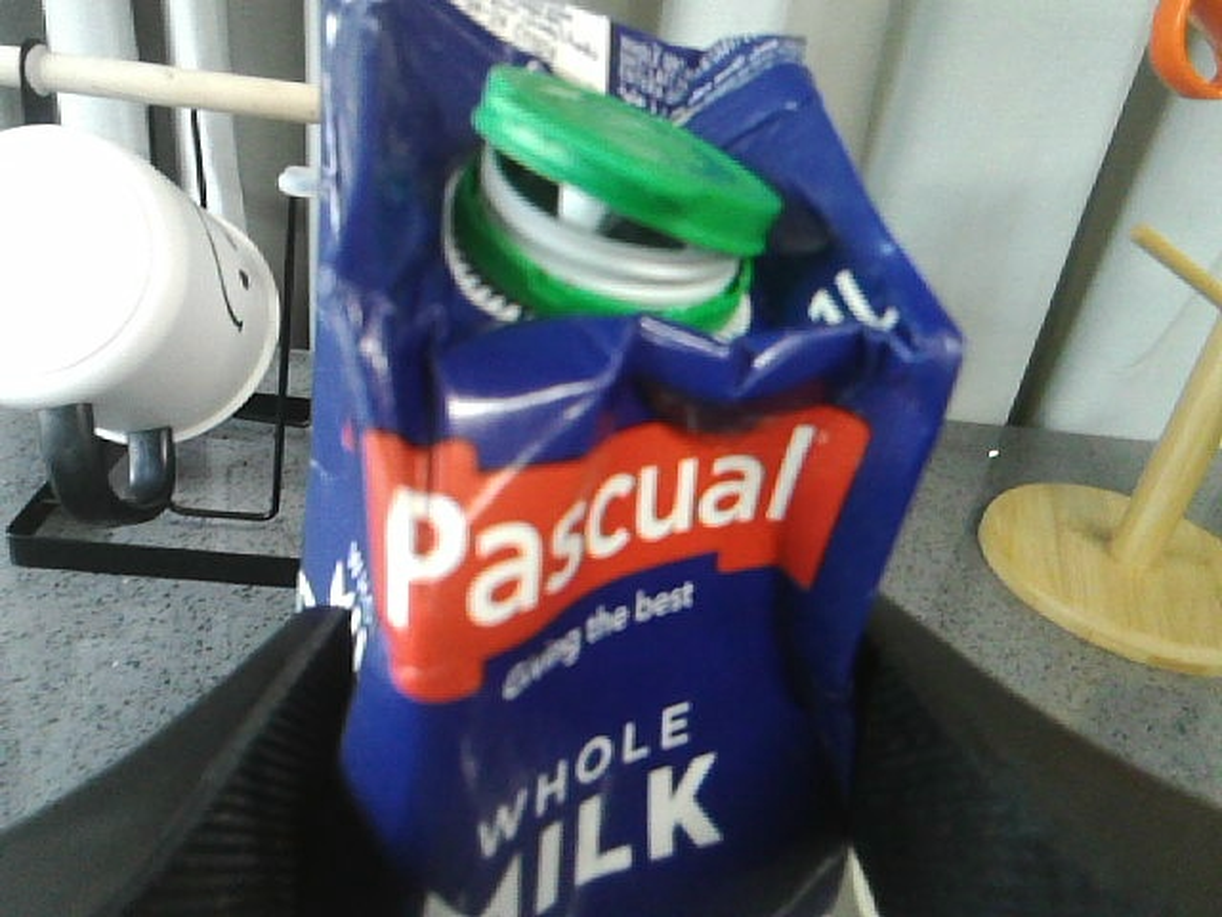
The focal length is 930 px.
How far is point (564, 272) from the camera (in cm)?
8.1
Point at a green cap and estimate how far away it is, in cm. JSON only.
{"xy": [579, 138], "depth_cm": 7.6}
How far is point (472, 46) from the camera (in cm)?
9.2
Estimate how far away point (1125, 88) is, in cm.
47.1
